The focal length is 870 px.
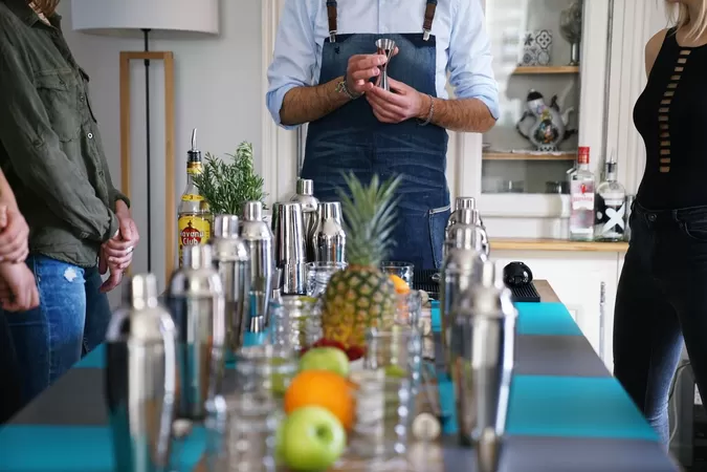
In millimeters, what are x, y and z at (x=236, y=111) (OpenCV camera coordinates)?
(-431, -456, 3182)

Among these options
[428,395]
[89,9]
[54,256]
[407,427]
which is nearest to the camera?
[407,427]

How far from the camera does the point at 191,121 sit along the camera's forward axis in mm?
3205

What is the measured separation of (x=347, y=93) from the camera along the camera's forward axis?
2277 millimetres

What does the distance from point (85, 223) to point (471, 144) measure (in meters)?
1.61

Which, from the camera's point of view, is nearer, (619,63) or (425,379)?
(425,379)

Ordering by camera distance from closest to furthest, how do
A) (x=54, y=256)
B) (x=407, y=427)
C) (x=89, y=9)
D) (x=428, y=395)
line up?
(x=407, y=427) → (x=428, y=395) → (x=54, y=256) → (x=89, y=9)

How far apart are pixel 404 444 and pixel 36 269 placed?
1.22m

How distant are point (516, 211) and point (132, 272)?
4.80ft

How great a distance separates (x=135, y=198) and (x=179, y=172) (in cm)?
19

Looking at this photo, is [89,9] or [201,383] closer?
[201,383]

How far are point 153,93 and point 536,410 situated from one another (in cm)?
250

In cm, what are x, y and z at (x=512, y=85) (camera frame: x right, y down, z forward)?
(57, -54, 310)

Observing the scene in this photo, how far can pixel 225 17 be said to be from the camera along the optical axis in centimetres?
313

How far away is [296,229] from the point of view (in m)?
1.70

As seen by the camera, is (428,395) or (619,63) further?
(619,63)

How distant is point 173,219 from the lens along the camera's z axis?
124 inches

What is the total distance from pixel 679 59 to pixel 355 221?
1106 mm

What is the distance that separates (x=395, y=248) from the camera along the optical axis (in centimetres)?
235

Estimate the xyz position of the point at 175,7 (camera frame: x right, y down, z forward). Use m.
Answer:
(-0.58, -0.75, 2.84)

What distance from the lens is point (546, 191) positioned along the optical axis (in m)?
3.13

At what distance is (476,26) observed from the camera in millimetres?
2453

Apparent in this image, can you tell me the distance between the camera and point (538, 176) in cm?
313
